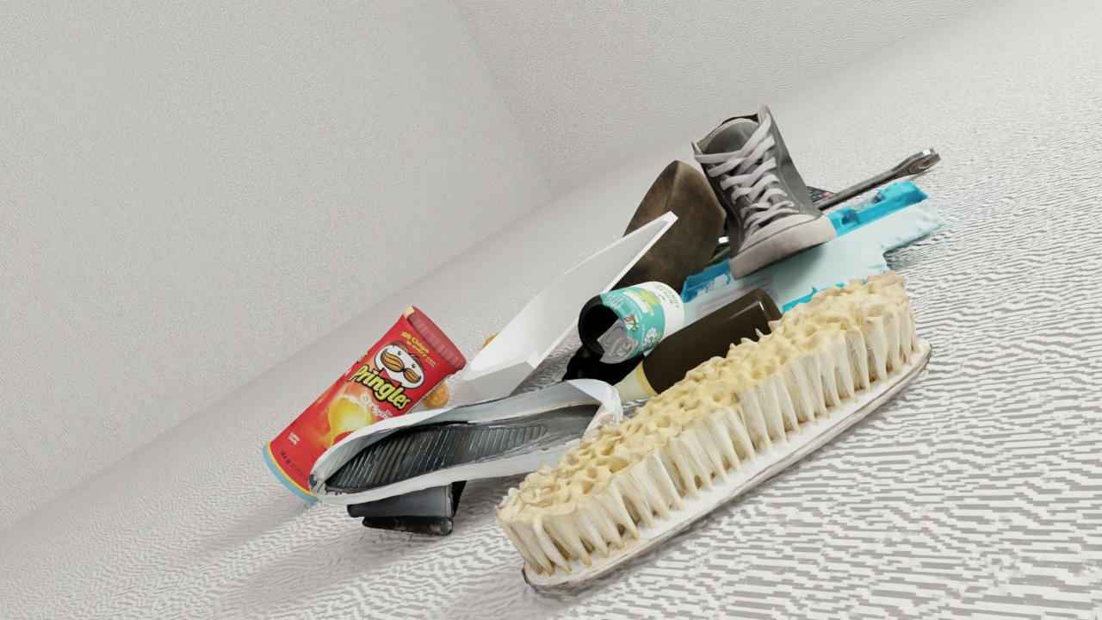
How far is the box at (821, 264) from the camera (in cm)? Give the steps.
Edges: (685, 320), (934, 207)
Actual size across the view ≈ 23.8 cm
Apparent size = √((934 − 685)² + (320 − 207)²) = 273 px
Focal length ≈ 790 px
Depth = focal length × actual size / apparent size = 790 × 23.8 / 273 = 68.9 cm
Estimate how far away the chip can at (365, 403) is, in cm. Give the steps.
Edges: (284, 486), (443, 331)
Actual size across the view ≈ 23.3 cm
Apparent size = √((443 − 284)² + (486 − 331)²) = 222 px
Depth = focal length × actual size / apparent size = 790 × 23.3 / 222 = 82.9 cm
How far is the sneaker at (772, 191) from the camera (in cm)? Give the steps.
Edges: (728, 119), (787, 258)
Actual size across the view ≈ 13.4 cm
Apparent size = √((787 − 728)² + (258 − 119)²) = 151 px
Depth = focal length × actual size / apparent size = 790 × 13.4 / 151 = 70.1 cm
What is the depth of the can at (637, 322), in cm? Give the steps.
Edges: (580, 339), (681, 299)
Actual size across the view ≈ 8.8 cm
Apparent size = √((681 − 580)² + (339 − 299)²) = 109 px
Depth = focal length × actual size / apparent size = 790 × 8.8 / 109 = 63.8 cm
